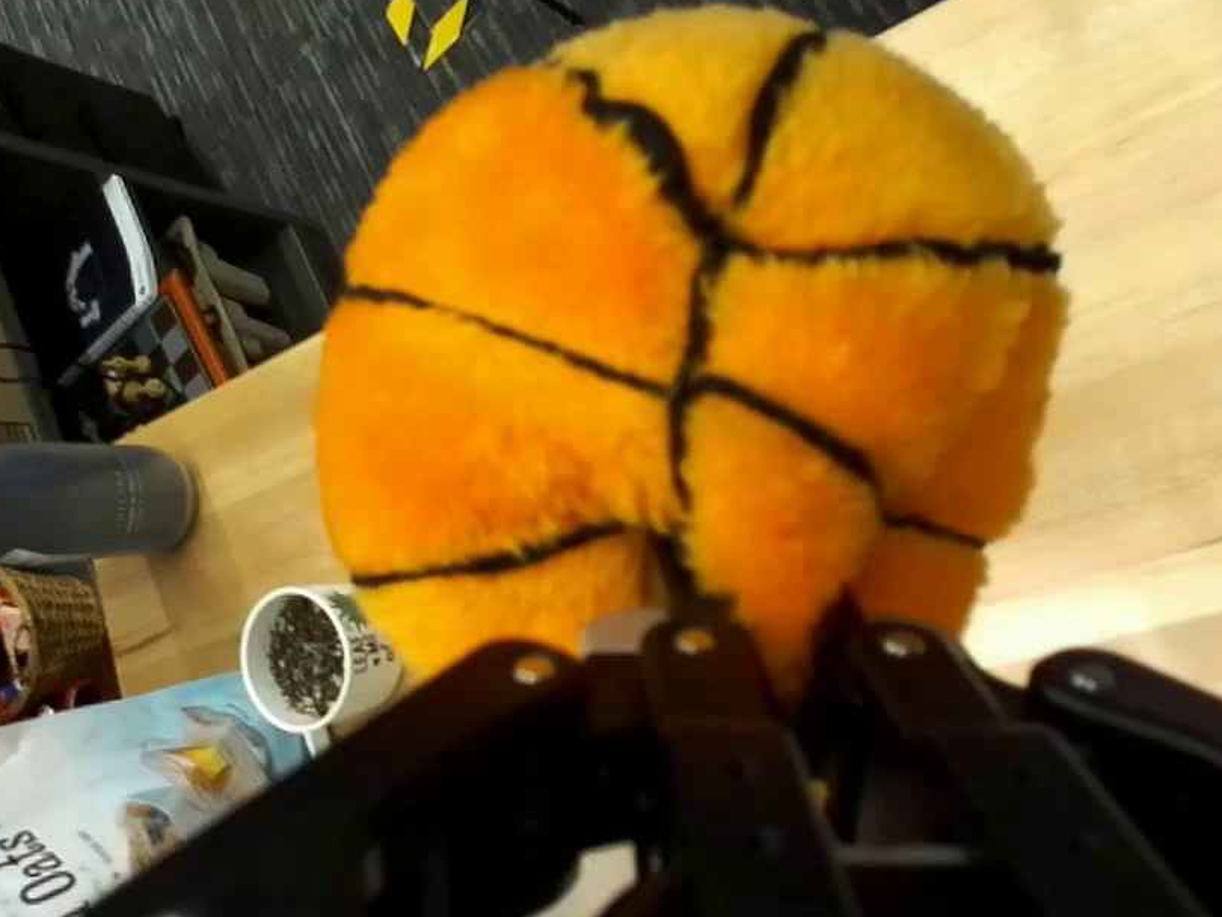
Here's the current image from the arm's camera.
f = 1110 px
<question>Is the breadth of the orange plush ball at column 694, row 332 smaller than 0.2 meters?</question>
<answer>Yes.</answer>
